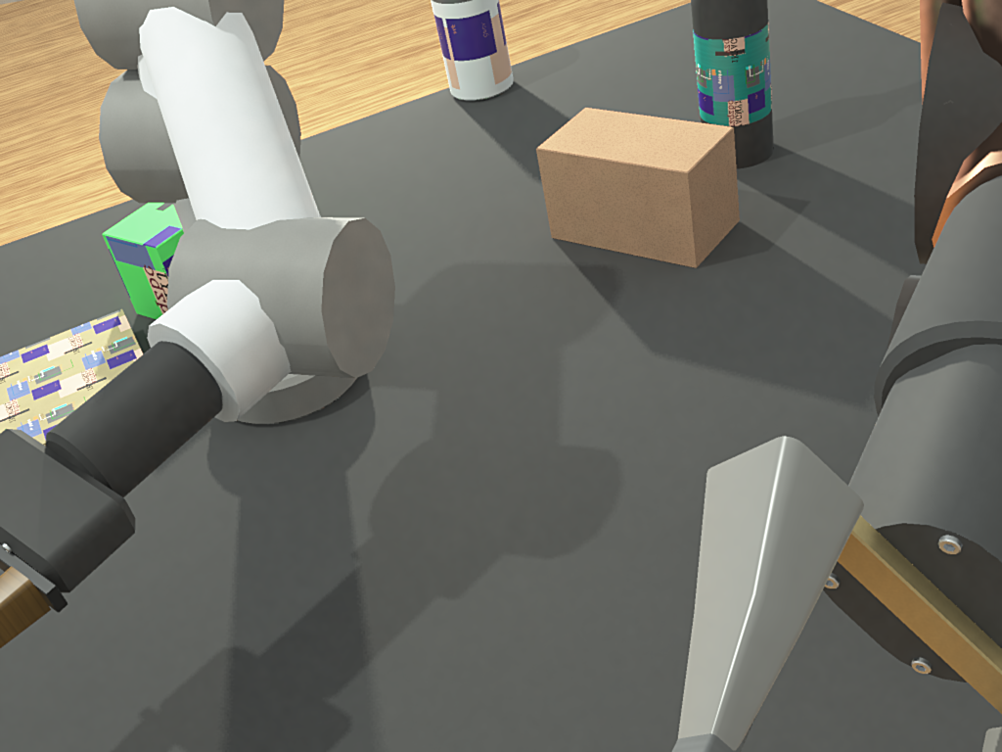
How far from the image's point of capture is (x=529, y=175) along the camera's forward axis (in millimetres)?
1061

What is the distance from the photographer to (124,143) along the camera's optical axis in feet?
2.398

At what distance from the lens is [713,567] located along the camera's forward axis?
0.262 meters

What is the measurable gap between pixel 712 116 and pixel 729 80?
3.6 centimetres

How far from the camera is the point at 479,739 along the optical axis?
0.596 meters

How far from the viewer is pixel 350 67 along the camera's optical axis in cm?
320.4

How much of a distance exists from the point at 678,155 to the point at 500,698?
1.432 ft

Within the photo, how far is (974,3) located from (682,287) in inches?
20.13

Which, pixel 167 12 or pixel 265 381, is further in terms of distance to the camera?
pixel 167 12

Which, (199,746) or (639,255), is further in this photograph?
(639,255)

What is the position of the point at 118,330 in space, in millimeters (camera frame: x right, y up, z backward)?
(-298, 36, -927)

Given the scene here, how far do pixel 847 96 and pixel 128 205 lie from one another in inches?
27.10

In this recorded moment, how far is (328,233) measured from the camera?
2.021 feet

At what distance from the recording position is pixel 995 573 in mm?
266

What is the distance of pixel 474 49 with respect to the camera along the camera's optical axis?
1.169 metres

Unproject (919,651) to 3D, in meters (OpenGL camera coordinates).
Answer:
(0.106, -0.070, -0.300)

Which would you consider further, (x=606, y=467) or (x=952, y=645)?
(x=606, y=467)

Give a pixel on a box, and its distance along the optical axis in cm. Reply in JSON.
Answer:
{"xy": [641, 184], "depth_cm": 87.9}
